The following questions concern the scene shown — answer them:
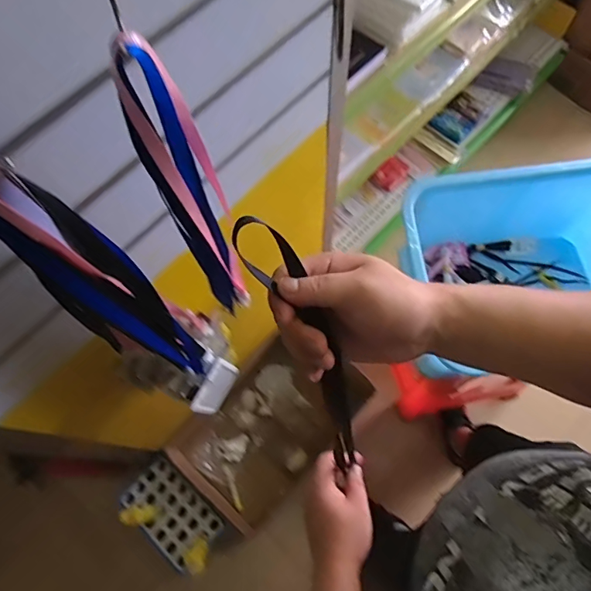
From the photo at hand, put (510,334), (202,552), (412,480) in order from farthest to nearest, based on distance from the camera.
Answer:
(412,480) → (202,552) → (510,334)

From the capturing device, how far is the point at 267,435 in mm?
1363

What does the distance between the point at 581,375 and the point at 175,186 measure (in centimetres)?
35.0

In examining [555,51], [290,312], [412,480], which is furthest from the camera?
[555,51]

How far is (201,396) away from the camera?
2.311 feet

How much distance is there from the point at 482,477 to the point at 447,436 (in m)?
1.012

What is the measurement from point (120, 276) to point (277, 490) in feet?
3.540

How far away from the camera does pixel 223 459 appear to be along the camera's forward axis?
1.341m

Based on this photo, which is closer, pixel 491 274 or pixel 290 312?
pixel 290 312

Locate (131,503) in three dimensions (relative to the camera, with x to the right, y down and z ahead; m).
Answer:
(-0.427, 0.541, 1.210)

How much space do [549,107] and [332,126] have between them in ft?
4.784

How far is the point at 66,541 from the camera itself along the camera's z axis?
152.3 cm

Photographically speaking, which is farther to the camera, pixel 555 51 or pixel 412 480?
pixel 555 51

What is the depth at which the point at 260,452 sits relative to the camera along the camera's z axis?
135.4 cm

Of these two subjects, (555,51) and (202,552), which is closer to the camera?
(202,552)

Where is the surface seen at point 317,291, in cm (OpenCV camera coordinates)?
(1.4, -0.3, 29.8)

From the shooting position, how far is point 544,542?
12.05 inches

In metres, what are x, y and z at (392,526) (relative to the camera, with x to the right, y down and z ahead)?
(0.245, 0.582, 1.174)

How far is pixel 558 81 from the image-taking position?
1.757m

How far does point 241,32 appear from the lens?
530 millimetres

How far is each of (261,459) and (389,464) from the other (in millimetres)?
372

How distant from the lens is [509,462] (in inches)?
16.88

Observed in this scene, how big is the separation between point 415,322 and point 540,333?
98 mm
